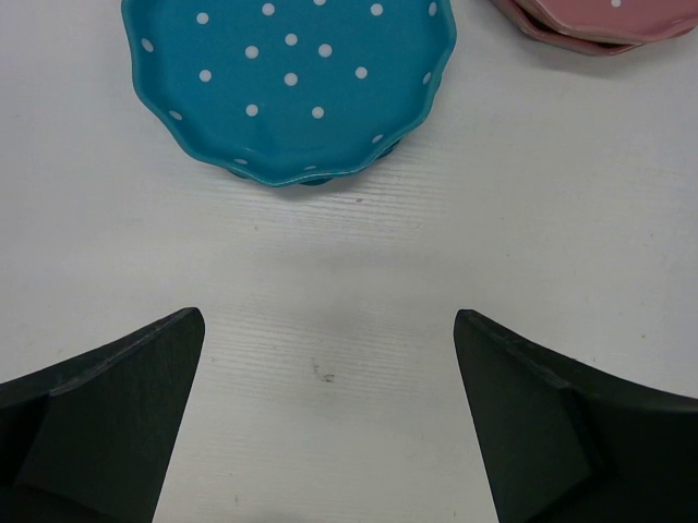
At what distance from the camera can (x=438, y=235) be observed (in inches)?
11.89

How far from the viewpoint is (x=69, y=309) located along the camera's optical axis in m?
0.306

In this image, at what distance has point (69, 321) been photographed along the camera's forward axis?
0.306 metres

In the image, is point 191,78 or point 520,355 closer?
point 520,355

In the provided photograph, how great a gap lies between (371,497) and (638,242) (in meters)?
0.271

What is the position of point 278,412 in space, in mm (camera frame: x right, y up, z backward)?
(-49, -106, -313)

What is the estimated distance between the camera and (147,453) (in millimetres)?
109

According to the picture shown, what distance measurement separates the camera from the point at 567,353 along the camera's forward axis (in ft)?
1.015

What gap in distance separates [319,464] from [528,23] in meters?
0.335

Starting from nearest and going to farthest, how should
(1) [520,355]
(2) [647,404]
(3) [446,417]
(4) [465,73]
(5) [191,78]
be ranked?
(2) [647,404] → (1) [520,355] → (5) [191,78] → (4) [465,73] → (3) [446,417]

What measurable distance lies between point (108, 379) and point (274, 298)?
0.705 ft

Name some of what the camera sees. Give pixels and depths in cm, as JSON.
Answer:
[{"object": "blue plate", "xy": [289, 82], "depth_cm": 26.3}]

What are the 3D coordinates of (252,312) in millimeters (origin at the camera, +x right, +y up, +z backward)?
(-66, -31, -306)

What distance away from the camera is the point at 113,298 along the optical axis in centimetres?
30.5

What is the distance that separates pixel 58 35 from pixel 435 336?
336 millimetres

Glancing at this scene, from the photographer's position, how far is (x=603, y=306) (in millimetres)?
307

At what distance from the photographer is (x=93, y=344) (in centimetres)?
30.8

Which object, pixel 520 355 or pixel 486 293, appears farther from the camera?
pixel 486 293
